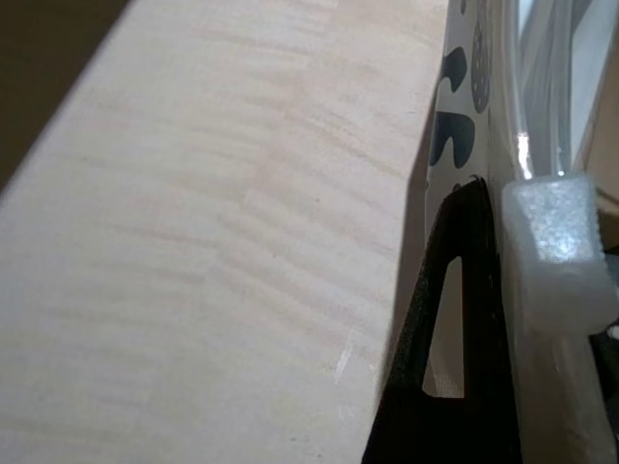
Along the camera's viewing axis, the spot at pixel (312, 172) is 0.258 meters out.
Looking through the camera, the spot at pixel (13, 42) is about 0.286 meters away.
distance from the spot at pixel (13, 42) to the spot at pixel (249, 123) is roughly 0.102 meters
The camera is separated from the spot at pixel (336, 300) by 0.238 meters.
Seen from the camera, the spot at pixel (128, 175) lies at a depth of 0.261 meters.
